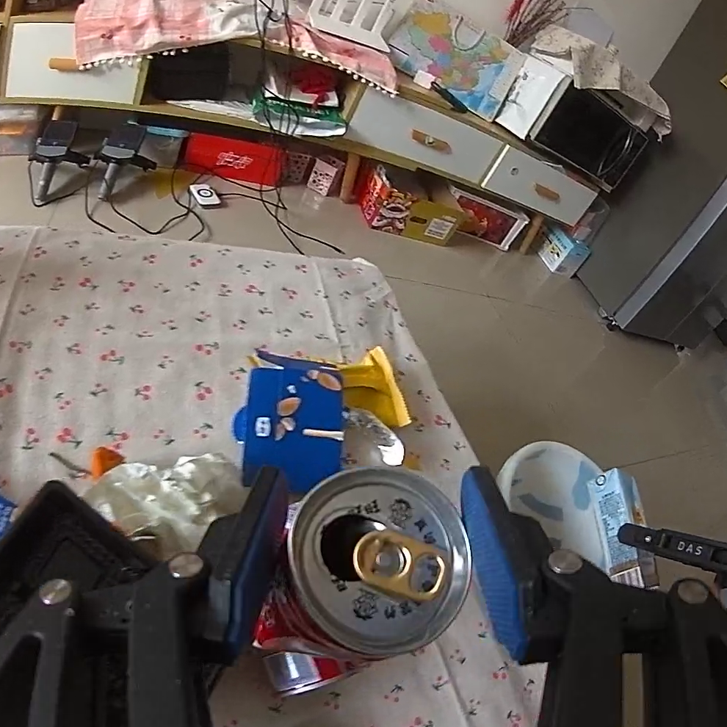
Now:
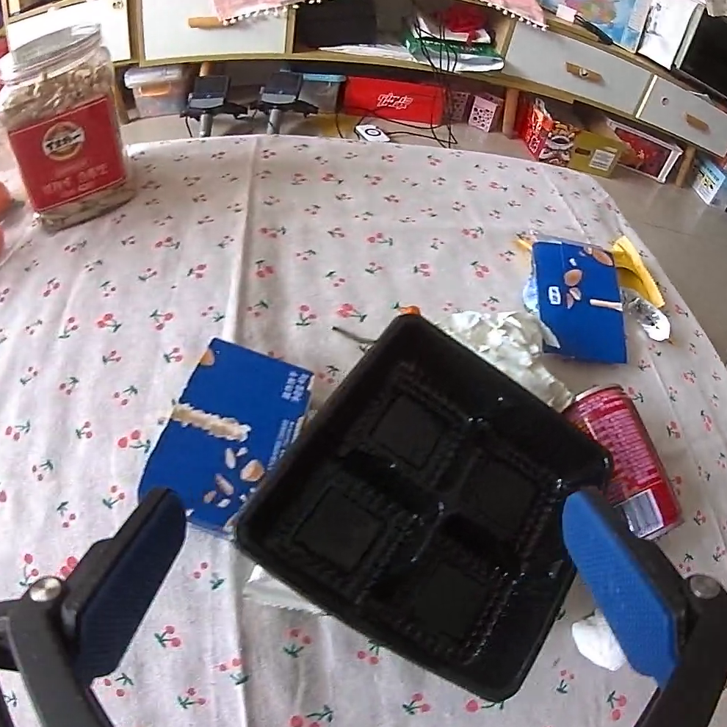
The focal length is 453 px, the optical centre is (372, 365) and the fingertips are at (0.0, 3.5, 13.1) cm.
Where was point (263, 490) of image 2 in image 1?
out of view
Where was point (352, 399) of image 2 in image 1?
[10, 552]
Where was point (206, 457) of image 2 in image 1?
out of view
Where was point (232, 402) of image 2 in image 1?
out of view
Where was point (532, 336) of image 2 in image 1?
[206, 485]
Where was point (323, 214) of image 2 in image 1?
[69, 326]
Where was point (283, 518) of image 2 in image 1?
out of view
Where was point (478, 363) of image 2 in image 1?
[109, 531]
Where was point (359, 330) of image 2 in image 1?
[73, 456]
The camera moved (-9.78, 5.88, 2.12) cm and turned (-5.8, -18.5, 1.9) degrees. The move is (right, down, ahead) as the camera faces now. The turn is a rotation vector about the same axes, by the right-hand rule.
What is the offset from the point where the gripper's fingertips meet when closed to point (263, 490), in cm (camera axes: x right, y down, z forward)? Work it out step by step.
Same point in image 1: out of view, so can't triangulate
Depth by eye ≈ 13.9 cm
Right of the camera ≈ -3.5 cm
Down from the camera ≈ 4.1 cm
Offset = (right, down, depth) - fingertips = (-3.5, 4.1, 13.9) - (0.0, 3.5, 13.1) = (-3.5, 0.6, 0.8) cm
Between the fingers? maybe
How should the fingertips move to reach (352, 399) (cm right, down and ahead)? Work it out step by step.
Same point in image 1: (10, 552)
Lens distortion: too large to triangulate
Depth by eye ≈ 16.9 cm
Right of the camera = (x - centre x) · depth / focal length = (352 - 372) · 16.9 / 453 = -0.7 cm
Down from the camera = (y - centre y) · depth / focal length = (399 - 365) · 16.9 / 453 = 1.3 cm
Offset = (right, down, depth) - fingertips = (-0.7, 1.3, 16.9) - (0.0, 3.5, 13.1) = (-0.7, -2.2, 3.8) cm
Between the fingers? no
